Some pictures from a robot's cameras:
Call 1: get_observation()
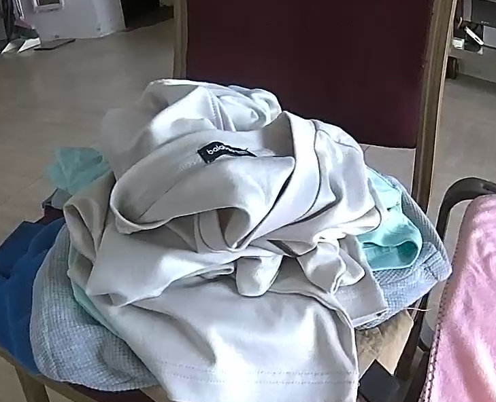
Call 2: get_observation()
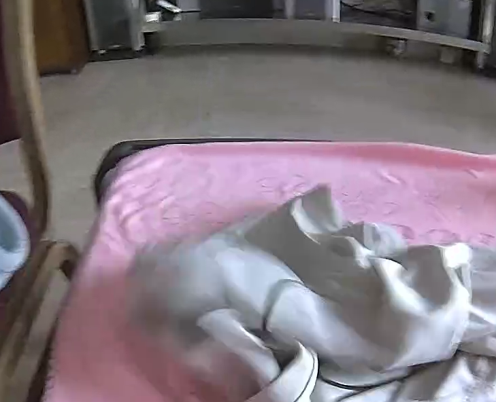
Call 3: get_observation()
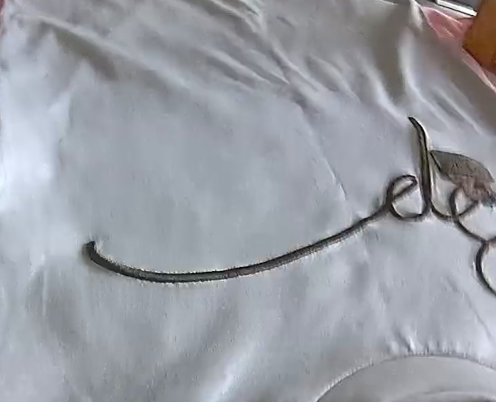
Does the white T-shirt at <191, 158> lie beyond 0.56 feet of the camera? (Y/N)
Y
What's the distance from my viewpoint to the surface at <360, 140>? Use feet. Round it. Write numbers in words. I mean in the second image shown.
five feet
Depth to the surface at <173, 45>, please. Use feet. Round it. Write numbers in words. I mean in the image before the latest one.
eight feet
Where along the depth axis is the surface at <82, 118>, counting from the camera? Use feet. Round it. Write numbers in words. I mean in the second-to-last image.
six feet
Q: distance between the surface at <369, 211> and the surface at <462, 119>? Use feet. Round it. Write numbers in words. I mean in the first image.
six feet
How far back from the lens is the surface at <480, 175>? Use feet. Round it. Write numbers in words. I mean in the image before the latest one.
two feet
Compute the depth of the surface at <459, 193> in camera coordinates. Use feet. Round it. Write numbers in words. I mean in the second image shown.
two feet
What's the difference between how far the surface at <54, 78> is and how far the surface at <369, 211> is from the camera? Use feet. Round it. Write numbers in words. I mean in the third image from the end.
seven feet
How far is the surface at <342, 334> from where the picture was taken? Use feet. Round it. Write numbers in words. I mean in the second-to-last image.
one foot
